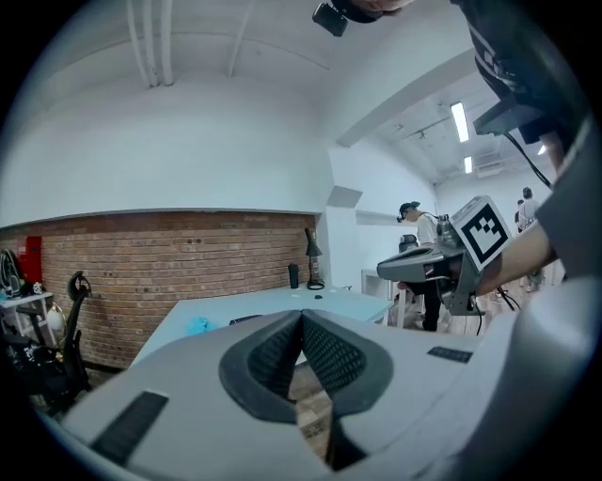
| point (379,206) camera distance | 74.4 inches |
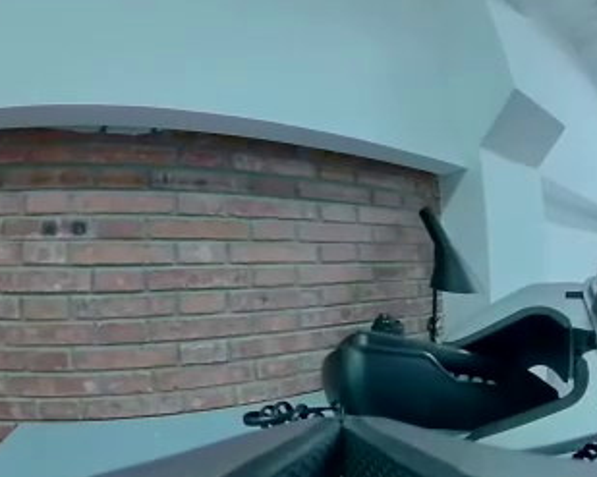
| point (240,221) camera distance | 27.8 inches |
